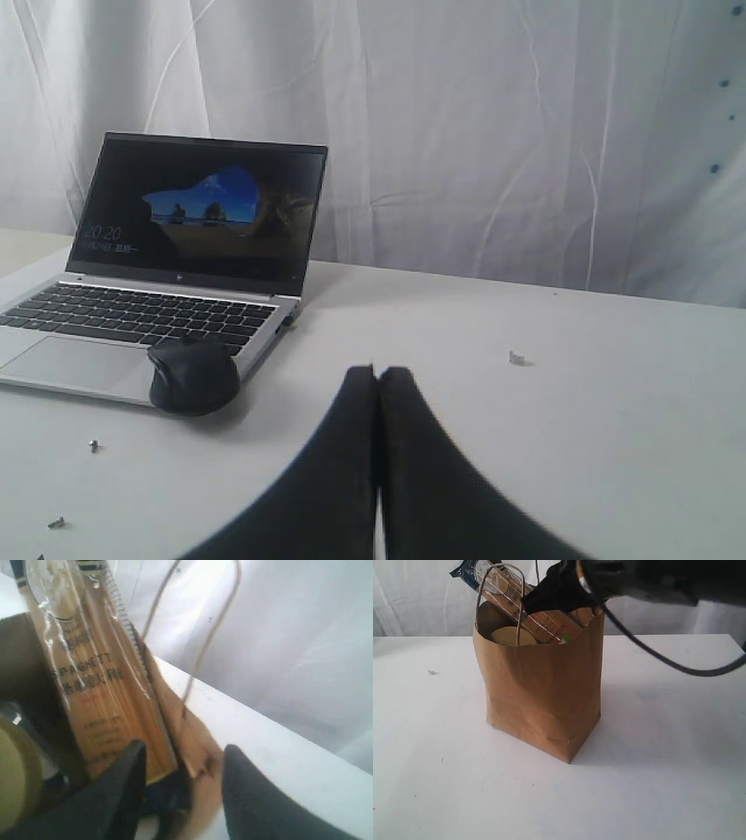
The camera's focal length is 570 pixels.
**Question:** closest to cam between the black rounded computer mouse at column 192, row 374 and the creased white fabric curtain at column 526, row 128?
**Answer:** black rounded computer mouse

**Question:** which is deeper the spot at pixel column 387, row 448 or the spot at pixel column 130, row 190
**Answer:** spot at pixel column 130, row 190

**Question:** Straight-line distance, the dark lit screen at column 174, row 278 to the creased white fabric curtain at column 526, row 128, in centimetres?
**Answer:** 48.7

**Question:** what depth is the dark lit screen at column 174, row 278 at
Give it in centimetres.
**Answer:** 67.9

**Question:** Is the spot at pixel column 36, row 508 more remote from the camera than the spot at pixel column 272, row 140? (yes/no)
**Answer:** No.

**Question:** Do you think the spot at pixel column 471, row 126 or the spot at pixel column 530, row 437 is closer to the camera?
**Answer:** spot at pixel column 530, row 437

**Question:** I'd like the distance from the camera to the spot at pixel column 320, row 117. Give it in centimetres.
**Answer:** 82.7

